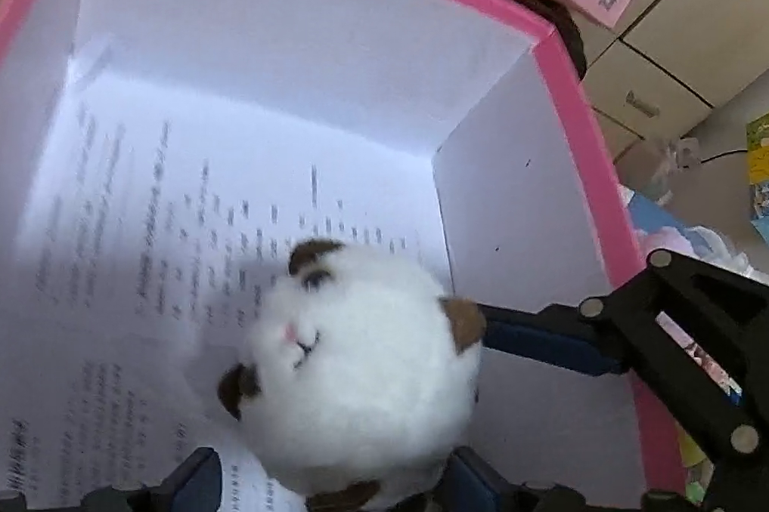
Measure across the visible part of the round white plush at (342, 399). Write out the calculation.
Real size ≈ 7.2 cm
Edge pixels: (285, 487), (427, 270)
Size in the image = √((427 − 285)² + (487 − 270)²) = 259 px
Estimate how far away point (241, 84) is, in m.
0.25
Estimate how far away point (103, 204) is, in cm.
21.3
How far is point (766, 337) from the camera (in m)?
0.11
